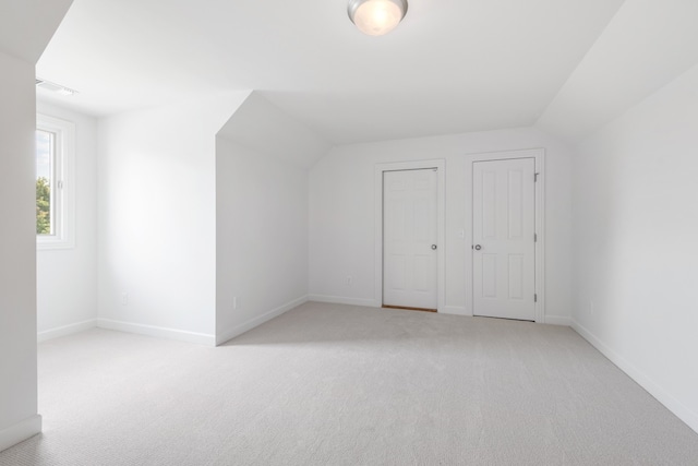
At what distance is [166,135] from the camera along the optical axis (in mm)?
3307

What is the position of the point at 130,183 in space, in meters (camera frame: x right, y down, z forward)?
(-2.47, -0.56, 3.51)

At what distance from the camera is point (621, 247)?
2713 millimetres

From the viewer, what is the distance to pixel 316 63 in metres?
2.42

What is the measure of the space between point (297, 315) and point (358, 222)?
1.65 meters

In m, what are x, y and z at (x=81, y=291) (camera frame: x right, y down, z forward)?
(-3.06, 0.67, 3.55)

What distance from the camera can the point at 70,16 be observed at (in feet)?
6.07

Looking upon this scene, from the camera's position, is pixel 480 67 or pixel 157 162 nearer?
pixel 480 67

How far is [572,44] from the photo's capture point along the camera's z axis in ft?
6.97

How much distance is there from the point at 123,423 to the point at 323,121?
10.8 feet

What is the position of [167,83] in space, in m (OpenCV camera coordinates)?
(-1.62, -1.33, 2.76)

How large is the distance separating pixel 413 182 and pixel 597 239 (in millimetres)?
2236

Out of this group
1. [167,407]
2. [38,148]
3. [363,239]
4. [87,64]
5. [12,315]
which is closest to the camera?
[12,315]

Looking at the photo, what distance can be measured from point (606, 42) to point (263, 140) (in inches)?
124

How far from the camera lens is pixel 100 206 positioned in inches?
144

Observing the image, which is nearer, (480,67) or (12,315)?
(12,315)

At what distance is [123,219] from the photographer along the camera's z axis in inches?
139

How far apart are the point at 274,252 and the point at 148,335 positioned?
1.65m

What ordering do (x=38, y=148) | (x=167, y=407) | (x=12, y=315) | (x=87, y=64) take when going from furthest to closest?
(x=38, y=148) → (x=87, y=64) → (x=167, y=407) → (x=12, y=315)

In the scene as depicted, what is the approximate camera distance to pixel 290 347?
10.1ft

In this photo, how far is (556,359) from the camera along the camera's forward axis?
2801 millimetres

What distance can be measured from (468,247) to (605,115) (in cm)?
200

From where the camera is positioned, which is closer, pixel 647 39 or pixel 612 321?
pixel 647 39
